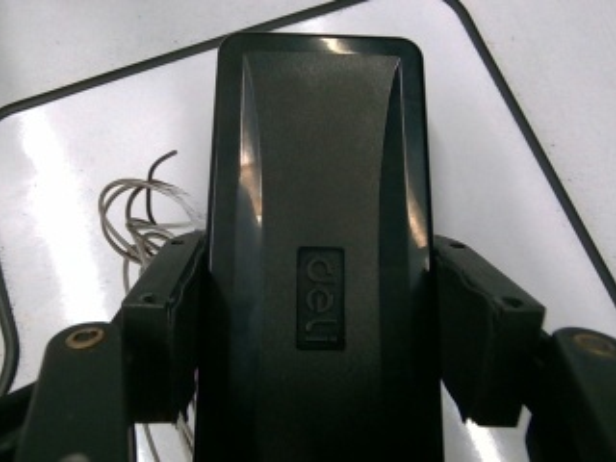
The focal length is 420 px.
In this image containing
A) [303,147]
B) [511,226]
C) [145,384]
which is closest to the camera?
[145,384]

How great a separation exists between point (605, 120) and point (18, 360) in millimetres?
190

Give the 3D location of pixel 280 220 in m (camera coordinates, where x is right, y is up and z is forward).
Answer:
(-0.005, 0.002, 0.079)

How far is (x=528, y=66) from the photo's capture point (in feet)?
0.476

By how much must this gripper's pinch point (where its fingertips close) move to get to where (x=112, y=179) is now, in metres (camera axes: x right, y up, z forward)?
(-0.055, 0.021, 0.004)

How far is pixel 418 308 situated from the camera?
0.259ft

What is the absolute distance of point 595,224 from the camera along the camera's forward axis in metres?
0.135

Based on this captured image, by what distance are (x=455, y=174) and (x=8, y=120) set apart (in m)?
0.135

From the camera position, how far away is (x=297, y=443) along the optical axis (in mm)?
71

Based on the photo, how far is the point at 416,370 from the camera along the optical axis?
0.076 m

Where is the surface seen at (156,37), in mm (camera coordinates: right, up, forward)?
(-49, 63, 131)

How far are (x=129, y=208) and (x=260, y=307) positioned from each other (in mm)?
62

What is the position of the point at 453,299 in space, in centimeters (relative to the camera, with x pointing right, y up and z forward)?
(2.5, -1.2, 7.6)

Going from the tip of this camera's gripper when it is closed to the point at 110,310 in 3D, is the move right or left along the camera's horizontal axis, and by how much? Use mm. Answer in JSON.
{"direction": "left", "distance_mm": 52}

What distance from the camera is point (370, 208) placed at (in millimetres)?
81

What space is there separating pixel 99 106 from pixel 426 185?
98mm

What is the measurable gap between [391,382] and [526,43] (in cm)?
12.9

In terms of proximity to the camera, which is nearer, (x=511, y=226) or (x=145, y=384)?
(x=145, y=384)

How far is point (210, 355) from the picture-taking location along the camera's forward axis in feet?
0.245

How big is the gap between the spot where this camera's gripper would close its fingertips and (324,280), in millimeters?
36

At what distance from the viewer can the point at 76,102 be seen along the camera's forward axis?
120 mm

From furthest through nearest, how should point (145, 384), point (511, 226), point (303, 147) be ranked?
point (511, 226) > point (303, 147) > point (145, 384)

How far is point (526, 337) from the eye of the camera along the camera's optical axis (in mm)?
64

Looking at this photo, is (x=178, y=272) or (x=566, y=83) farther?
(x=566, y=83)

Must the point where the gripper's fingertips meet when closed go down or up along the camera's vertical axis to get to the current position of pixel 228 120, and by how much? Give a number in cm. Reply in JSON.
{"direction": "up", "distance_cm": 2.9}

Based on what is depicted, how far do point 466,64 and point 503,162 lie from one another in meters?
0.034
